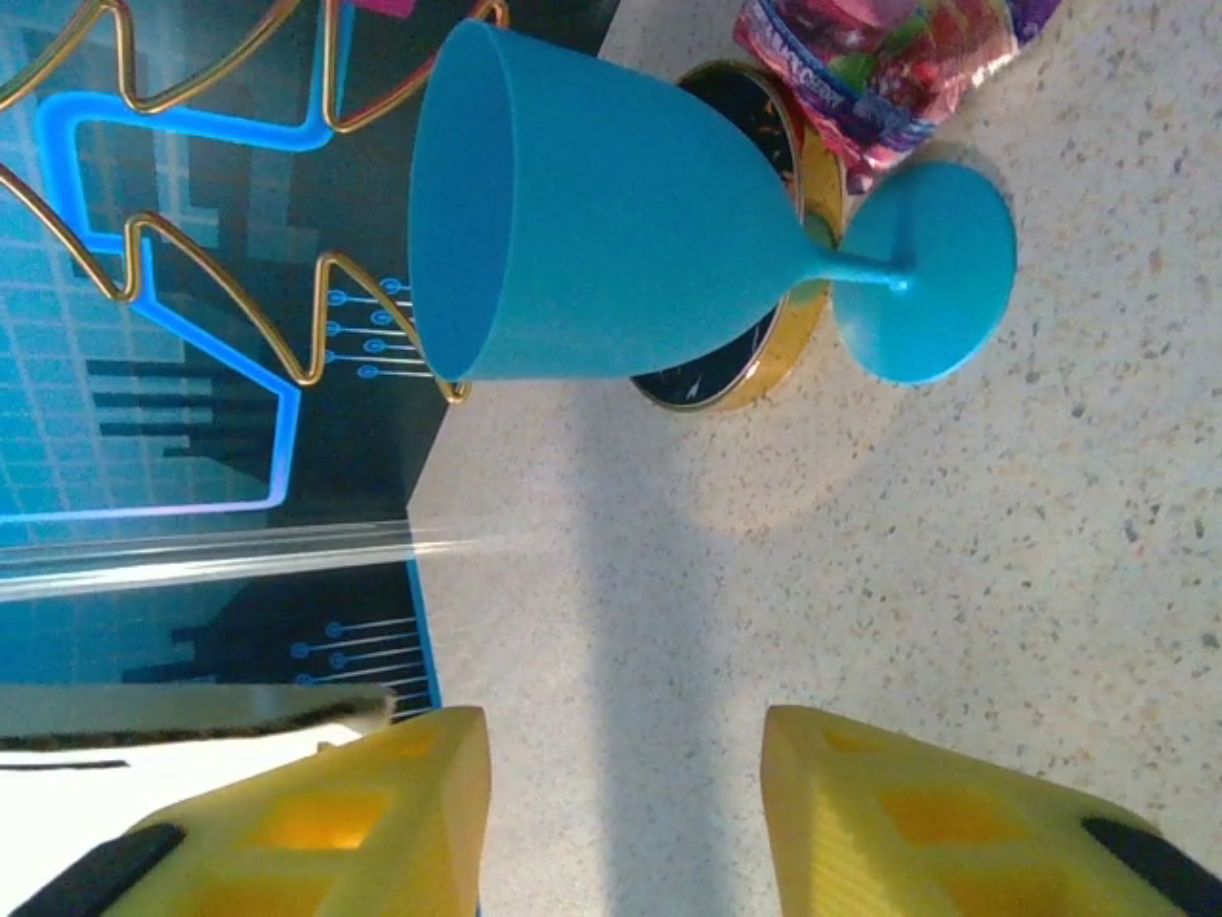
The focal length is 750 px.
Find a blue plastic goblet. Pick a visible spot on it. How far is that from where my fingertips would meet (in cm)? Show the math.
Where the fingertips would meet: pixel (625, 744), depth ≈ 9.3 cm
Blue plastic goblet: pixel (592, 220), depth ≈ 15.4 cm
Ahead = object depth − fingertip depth = 15.4 − 9.3 = 6.1 cm
Right of the fingertips ≈ -0.6 cm
Down from the fingertips ≈ -8.5 cm
Straight-line distance = √(ahead² + right² + down²) = √(6.1² + (-0.6)² + (-8.5)²) = 10.5 cm
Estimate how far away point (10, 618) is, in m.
0.747
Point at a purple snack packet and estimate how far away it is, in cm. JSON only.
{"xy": [879, 67], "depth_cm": 24.7}
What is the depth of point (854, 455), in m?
0.289
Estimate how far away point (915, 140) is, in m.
0.239
